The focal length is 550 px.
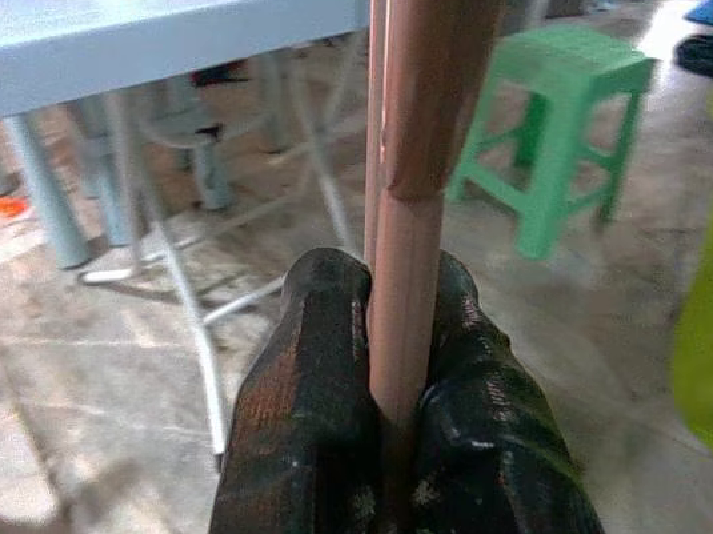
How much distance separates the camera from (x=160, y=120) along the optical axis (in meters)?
0.90

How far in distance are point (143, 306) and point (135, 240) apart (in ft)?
0.80

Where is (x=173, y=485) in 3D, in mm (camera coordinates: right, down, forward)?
(-288, 344, 844)

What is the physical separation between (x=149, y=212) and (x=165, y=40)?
514 mm

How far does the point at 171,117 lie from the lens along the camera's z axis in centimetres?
89.8

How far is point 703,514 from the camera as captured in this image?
0.86 m

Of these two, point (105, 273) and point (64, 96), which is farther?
point (105, 273)

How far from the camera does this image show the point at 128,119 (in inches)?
27.66

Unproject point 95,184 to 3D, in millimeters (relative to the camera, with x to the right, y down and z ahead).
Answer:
(-571, -180, 1145)

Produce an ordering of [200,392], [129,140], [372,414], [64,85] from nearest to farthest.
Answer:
[372,414]
[64,85]
[129,140]
[200,392]

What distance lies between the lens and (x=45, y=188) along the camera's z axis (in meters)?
1.07

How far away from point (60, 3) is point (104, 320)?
2.763ft

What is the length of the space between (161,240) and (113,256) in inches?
16.95

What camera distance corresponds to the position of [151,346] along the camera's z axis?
1028 mm

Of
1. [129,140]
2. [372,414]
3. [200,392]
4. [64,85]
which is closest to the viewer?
[372,414]

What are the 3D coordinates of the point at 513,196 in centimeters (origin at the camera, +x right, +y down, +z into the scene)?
(36.0, -16.2, 124.0)

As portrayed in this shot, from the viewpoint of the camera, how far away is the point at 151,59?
0.34m

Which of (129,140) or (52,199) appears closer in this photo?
(129,140)

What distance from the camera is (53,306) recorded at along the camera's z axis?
1.09 m

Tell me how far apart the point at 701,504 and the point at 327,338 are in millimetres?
1041

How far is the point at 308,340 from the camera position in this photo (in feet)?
0.21

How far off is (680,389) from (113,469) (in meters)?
0.91
